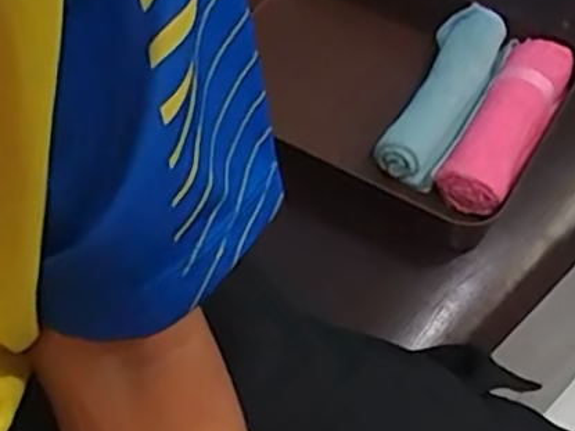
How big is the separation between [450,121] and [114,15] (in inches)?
13.14

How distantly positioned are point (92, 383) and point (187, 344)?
0.127 feet

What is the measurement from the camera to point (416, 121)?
55.1 cm

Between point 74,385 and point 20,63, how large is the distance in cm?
14.2

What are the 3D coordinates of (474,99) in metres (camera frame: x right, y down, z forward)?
(0.130, -0.081, 0.562)

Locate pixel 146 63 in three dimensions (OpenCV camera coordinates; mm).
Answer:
(-43, -47, 262)

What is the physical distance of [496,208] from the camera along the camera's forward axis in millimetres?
517

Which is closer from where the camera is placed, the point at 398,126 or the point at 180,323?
the point at 180,323

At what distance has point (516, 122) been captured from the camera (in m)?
0.533

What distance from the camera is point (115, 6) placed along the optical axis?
258 mm

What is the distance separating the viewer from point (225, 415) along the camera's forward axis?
333 mm

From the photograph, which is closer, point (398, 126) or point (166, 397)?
point (166, 397)

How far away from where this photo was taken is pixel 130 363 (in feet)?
1.040

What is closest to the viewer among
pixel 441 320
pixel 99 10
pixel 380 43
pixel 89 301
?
pixel 99 10

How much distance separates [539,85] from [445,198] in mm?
106

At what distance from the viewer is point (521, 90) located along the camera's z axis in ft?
1.791

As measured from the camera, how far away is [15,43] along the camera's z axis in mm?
228

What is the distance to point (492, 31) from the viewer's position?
1.933 ft

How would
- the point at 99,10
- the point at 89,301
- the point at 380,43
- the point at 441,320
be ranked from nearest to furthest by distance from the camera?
the point at 99,10, the point at 89,301, the point at 441,320, the point at 380,43

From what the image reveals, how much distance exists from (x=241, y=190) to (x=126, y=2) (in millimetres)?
99

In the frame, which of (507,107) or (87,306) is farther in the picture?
(507,107)

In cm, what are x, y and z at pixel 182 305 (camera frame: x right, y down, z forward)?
(-4.1, 3.5, 32.1)
